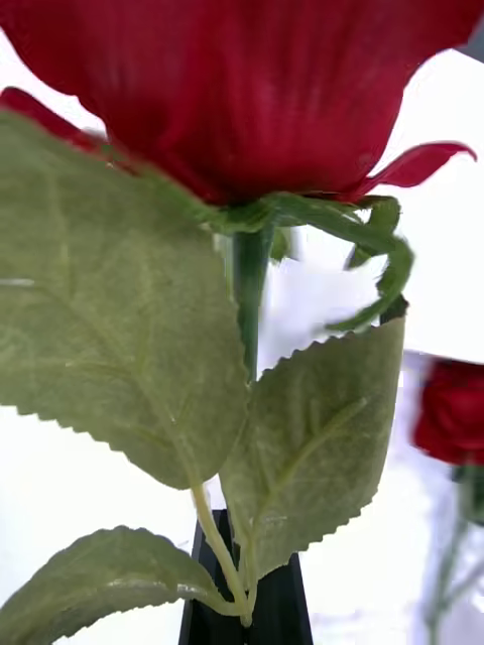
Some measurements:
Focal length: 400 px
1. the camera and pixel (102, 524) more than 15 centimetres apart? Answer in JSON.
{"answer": true}
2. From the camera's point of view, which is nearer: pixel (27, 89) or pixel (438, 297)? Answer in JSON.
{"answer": "pixel (27, 89)"}
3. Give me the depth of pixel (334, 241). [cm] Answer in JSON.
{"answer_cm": 29.5}
